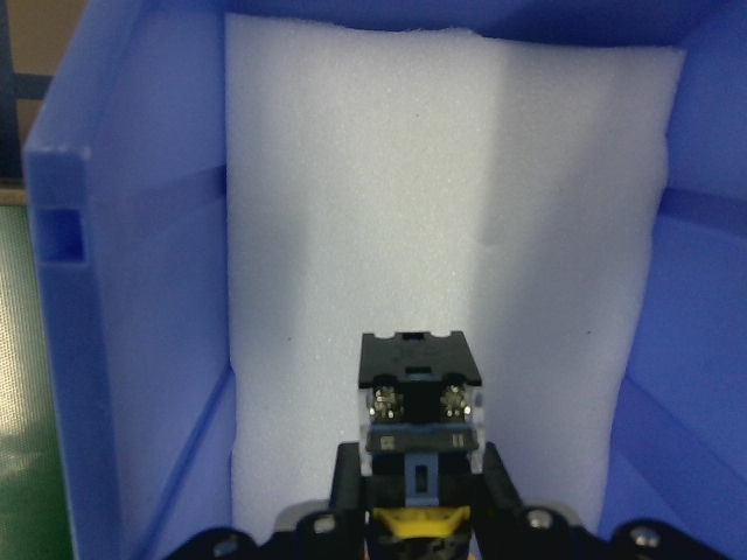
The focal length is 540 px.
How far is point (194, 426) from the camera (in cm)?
18.0
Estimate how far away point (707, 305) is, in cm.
19.6
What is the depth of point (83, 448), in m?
0.116
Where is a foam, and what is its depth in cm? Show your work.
Location: (441, 181)
Endpoints: (229, 275), (639, 304)
Size in pixels = √((639 − 229)² + (304 − 275)²) = 411 px
True size ≈ 17.4 cm
Distance from the camera = focal length × true size ÷ size in pixels = 540 × 17.4 ÷ 411 = 22.9 cm
